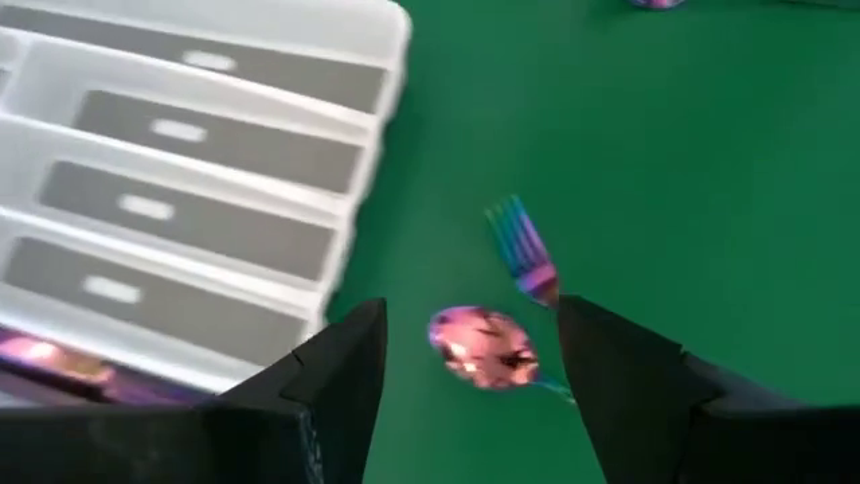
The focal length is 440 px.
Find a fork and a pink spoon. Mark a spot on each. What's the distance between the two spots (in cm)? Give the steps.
Fork: at (522, 249), depth ≈ 27.5 cm
Pink spoon: at (484, 347), depth ≈ 24.5 cm
Difference across the image ≈ 6.1 cm
Depth difference = 27.5 - 24.5 = 3.0 cm
Straight-line distance = √(difference across the image² + depth difference²) = √(6.1² + 3.0²) = 6.8 cm
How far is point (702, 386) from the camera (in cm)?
6.4
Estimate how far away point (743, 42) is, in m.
0.289
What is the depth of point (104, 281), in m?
0.293
